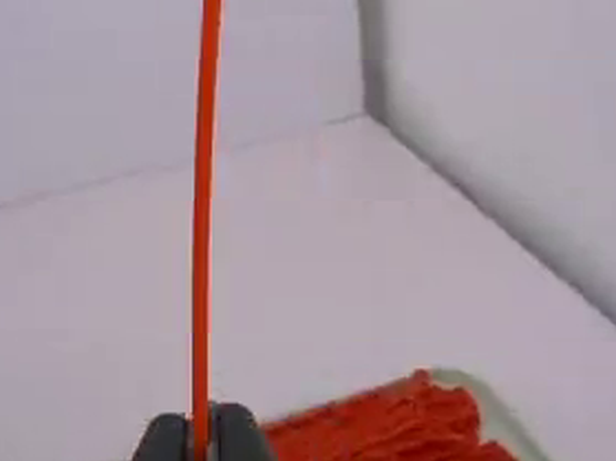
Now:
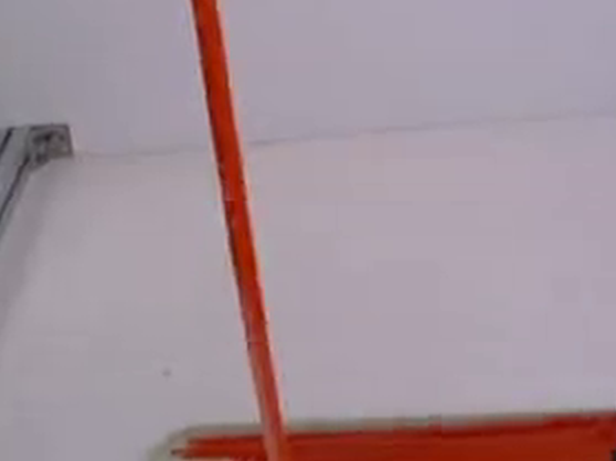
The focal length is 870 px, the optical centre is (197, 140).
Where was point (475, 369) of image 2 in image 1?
[232, 385]
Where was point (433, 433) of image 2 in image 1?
hidden
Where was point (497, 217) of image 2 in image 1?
[236, 238]
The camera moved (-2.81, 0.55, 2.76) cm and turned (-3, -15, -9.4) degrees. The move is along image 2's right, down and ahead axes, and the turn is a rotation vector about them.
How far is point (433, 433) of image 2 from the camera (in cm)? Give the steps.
Match in image 1: hidden, so can't triangulate
Depth by eye ≈ 53.3 cm
